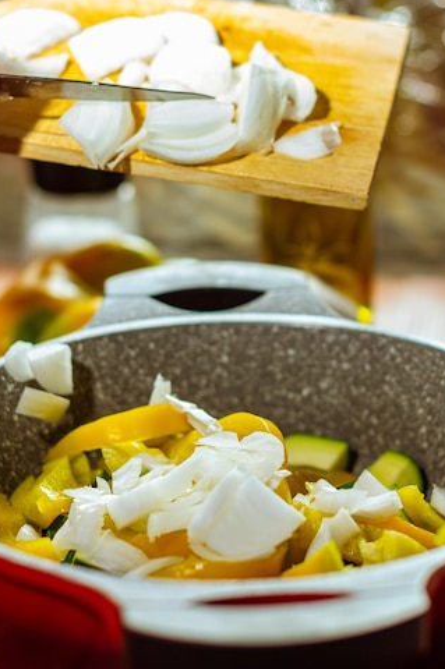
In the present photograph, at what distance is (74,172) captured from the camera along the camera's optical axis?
4.27 feet

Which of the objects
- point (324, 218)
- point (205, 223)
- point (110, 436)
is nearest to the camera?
point (110, 436)

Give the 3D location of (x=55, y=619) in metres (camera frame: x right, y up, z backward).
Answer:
(-0.08, -0.14, -0.55)

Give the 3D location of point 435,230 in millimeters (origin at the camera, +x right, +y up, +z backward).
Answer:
(328, 159, -1675)

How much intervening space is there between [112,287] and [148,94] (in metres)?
0.21

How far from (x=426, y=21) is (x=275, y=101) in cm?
74

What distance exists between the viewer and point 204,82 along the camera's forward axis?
3.01 feet

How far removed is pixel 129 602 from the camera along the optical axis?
50 centimetres

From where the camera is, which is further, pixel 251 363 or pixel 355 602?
pixel 251 363

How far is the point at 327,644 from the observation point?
19.3 inches

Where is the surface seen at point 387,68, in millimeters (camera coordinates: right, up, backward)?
(152, 246, -1007)

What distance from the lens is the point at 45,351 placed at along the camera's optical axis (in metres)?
0.85

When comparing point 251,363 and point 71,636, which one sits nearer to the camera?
point 71,636

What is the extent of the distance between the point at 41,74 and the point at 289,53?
0.23 m

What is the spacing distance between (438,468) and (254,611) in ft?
1.36

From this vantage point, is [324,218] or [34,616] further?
[324,218]

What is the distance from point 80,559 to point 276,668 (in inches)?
8.4

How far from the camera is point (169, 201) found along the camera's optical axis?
5.66 ft

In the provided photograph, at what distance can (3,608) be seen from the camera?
0.58 meters

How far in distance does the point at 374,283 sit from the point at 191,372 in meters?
0.72

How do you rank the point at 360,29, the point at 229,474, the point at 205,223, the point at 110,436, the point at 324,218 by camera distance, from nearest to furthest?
the point at 229,474, the point at 110,436, the point at 360,29, the point at 324,218, the point at 205,223

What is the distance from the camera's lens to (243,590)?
511mm

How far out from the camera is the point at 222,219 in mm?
1716
